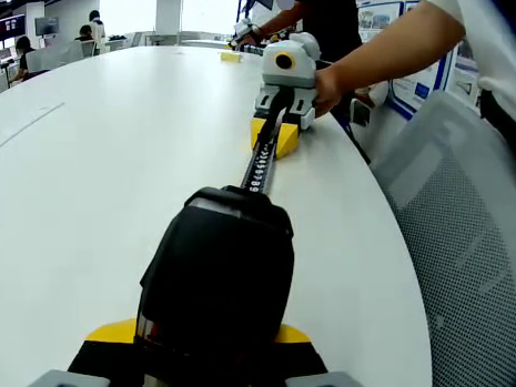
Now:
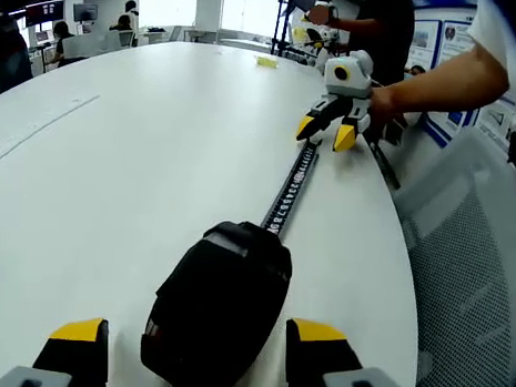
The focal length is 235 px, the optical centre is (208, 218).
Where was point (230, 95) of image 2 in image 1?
[196, 91]
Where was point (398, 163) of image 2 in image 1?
[368, 144]
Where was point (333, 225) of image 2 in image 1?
[316, 202]
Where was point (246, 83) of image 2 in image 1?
[211, 79]
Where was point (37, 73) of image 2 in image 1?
[2, 90]
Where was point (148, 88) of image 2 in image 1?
[113, 91]
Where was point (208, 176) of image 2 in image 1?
[182, 167]
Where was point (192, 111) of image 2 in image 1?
[159, 108]
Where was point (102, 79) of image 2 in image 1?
[67, 87]
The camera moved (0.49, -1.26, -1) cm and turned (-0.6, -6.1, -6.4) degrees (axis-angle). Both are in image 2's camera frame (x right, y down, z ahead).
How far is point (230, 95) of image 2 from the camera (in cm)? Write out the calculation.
Same point in image 1: (196, 91)
Lens distortion: too large to triangulate
Depth by eye ≈ 46.7 cm
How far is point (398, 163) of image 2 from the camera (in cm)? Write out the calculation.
Same point in image 1: (368, 144)
Lens distortion: too large to triangulate
Depth by eye ≈ 166.5 cm
